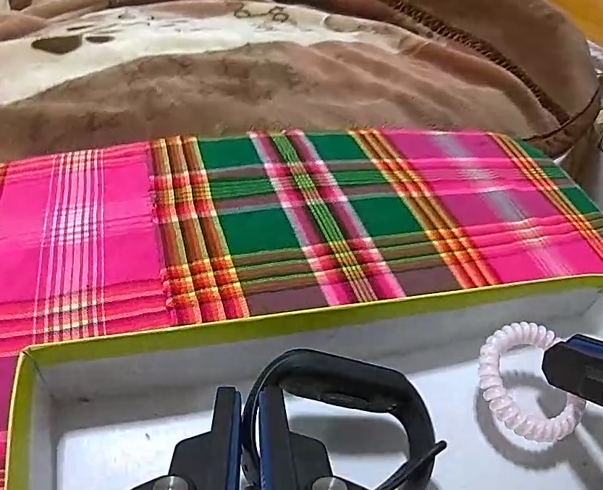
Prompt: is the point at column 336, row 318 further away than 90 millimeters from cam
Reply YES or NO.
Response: YES

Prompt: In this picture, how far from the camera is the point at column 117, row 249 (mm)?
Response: 205 millimeters

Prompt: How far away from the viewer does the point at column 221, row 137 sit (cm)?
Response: 29.5 centimeters

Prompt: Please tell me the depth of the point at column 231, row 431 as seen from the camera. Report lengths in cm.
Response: 9.5 centimeters

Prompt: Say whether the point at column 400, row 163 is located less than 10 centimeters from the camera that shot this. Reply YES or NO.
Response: NO

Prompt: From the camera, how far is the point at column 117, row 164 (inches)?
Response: 10.1 inches

